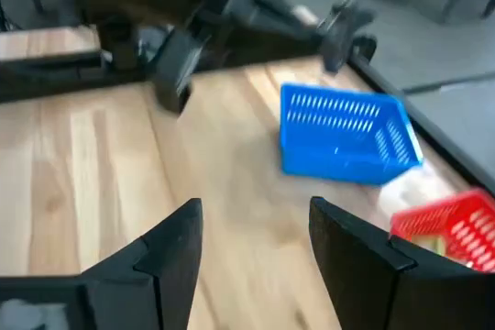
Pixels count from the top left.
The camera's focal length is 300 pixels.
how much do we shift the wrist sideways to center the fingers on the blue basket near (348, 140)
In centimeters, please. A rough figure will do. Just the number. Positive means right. 14
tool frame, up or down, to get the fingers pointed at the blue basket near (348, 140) down
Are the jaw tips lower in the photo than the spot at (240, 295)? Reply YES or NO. NO
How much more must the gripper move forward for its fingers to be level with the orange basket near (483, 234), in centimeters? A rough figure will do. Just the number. 16
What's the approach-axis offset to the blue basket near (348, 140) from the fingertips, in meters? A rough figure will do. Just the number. 0.30
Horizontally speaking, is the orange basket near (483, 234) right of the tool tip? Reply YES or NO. YES
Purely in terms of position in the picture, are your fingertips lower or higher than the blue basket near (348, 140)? lower
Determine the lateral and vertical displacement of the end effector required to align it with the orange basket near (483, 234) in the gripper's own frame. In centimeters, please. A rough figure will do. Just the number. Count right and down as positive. [24, 11]
